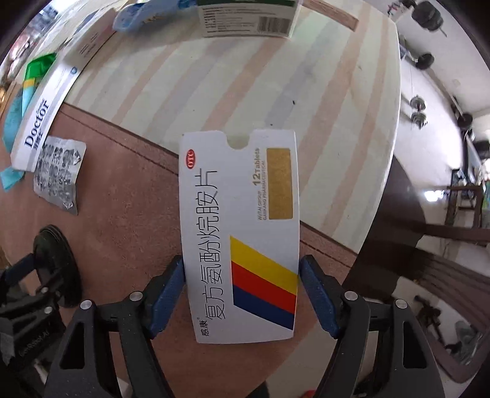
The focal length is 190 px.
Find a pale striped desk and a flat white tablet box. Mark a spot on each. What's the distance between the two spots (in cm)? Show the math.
Pale striped desk: at (245, 76), depth ~ 11.5 cm
Flat white tablet box: at (241, 232), depth ~ 10.6 cm
Gap in the image plane ~ 11.0 cm
Depth gap = 11.5 - 10.6 = 0.9 cm
Straight-line distance = sqrt(gap in the image plane**2 + depth gap**2) = sqrt(11.0**2 + 0.9**2) = 11.0 cm
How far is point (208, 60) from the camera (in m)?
0.11
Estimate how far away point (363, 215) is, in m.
0.12
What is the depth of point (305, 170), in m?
0.12
